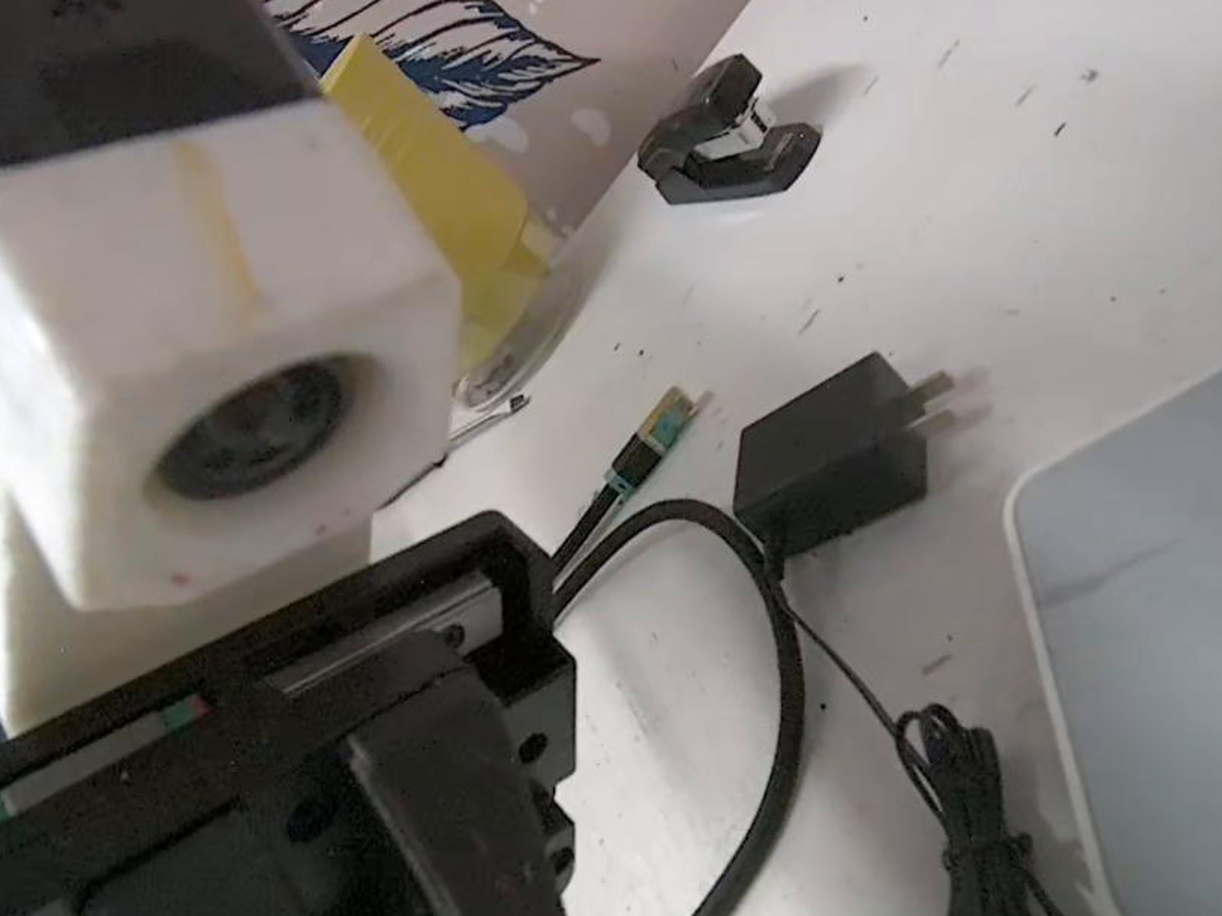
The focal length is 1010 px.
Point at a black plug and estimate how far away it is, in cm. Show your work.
Pixel: (828, 466)
Edges: (738, 518), (927, 407)
Size in the image = sqrt((927 - 738)^2 + (518 - 407)^2) = 219 px
Actual size: about 5.9 cm
Distance from the camera = focal length * actual size / size in the image = 1010 * 5.9 / 219 = 27.2 cm
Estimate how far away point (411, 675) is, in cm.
14.2
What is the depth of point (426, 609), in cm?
15.5
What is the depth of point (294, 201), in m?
0.07
